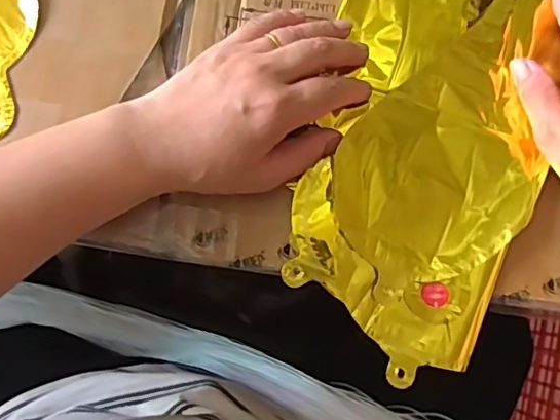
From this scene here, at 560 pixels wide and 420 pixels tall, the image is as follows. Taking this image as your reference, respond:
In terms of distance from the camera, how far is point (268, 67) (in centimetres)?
30.0

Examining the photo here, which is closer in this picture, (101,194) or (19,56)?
(101,194)

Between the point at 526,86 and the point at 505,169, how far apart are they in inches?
2.06

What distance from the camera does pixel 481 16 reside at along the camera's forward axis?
1.189ft

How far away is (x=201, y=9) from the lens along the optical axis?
357 mm

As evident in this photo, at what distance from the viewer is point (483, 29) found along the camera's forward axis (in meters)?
0.362

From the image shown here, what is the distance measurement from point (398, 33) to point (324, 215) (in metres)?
0.127

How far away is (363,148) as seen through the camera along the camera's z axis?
0.342 meters

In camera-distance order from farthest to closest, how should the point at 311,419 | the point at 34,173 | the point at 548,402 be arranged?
1. the point at 548,402
2. the point at 311,419
3. the point at 34,173

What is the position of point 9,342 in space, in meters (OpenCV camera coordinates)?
(-0.229, 0.108, 0.502)

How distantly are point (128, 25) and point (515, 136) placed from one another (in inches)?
9.92

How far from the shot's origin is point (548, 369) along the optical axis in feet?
2.152

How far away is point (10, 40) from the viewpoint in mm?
343

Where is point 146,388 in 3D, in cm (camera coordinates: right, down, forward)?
(-9.7, 12.4, 43.7)

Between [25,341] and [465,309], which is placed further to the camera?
[25,341]

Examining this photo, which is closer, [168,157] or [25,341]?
[168,157]

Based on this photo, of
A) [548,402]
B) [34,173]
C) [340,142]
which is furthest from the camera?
[548,402]

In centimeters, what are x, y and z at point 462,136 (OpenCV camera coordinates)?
(11.2, -4.8, 35.3)

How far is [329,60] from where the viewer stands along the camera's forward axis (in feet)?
1.059

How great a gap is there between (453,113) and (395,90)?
39 millimetres

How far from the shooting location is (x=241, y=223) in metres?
0.346

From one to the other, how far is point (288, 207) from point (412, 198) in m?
0.074

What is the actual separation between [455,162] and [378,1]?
11.4 cm
